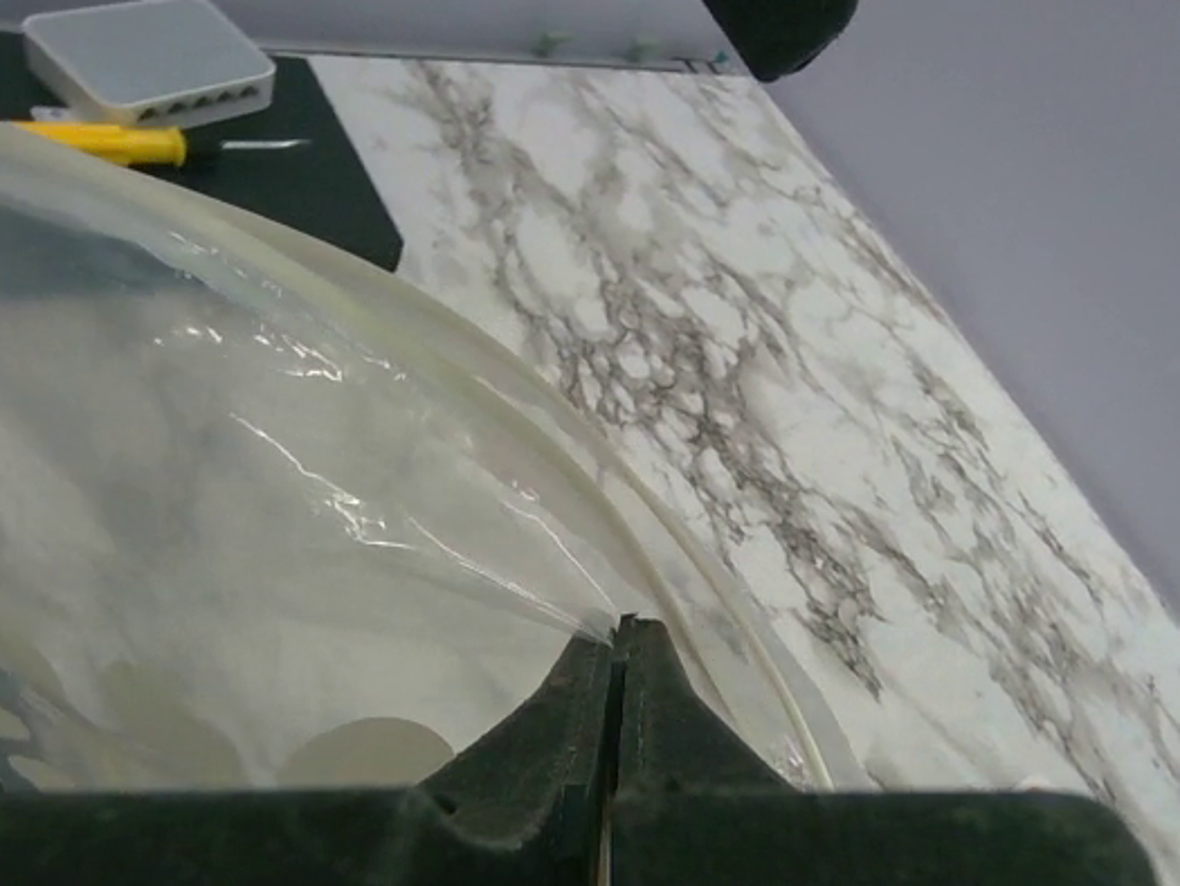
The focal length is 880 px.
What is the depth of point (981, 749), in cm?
52.7
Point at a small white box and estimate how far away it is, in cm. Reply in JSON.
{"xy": [142, 57], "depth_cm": 45.5}
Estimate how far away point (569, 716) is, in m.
0.097
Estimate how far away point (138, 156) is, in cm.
43.5
